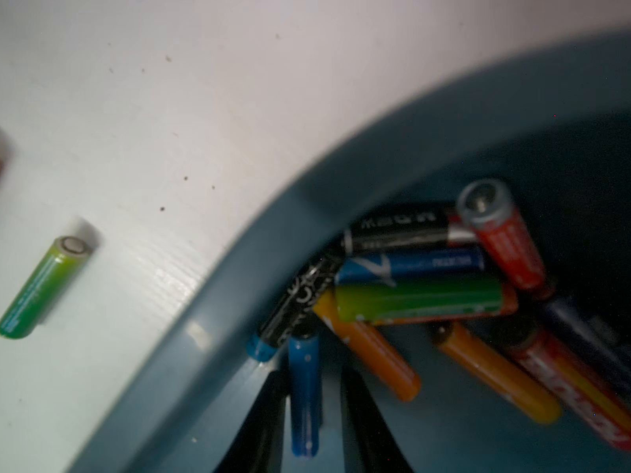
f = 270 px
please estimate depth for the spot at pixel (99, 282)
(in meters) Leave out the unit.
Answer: 0.094
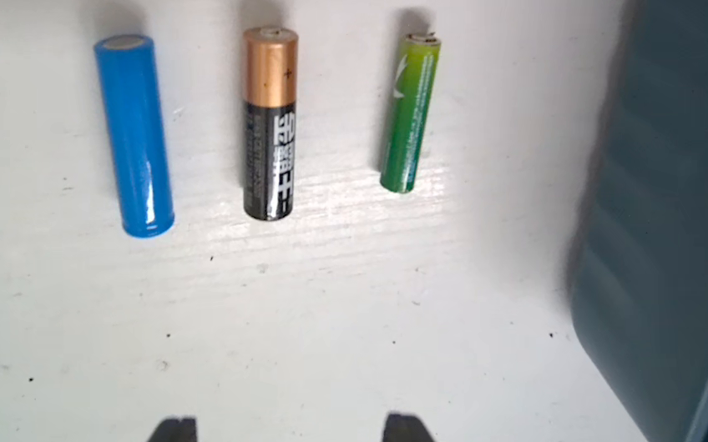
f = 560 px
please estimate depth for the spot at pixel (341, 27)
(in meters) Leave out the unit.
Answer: 0.142
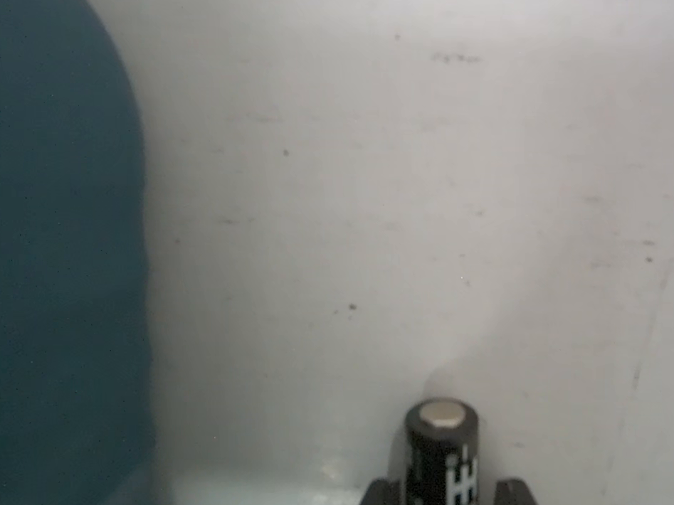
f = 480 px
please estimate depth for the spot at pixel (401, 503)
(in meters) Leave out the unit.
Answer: 0.095
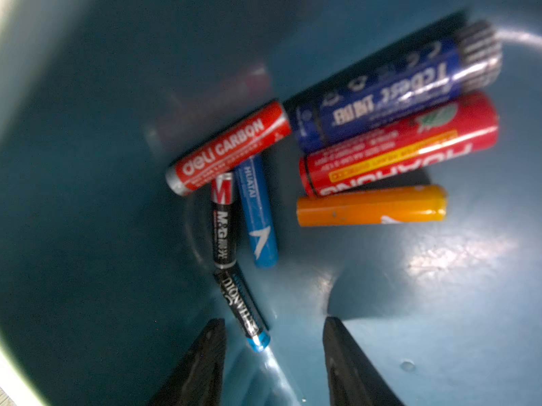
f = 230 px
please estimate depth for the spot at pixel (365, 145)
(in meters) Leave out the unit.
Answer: 0.061
